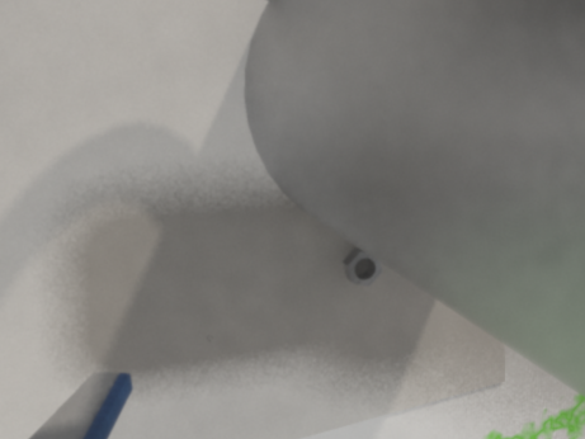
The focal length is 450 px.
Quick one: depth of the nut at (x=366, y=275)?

approx. 13.1 centimetres

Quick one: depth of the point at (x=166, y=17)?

approx. 11.0 centimetres

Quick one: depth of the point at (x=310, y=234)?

approx. 12.8 centimetres

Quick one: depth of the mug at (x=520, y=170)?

approx. 2.2 centimetres

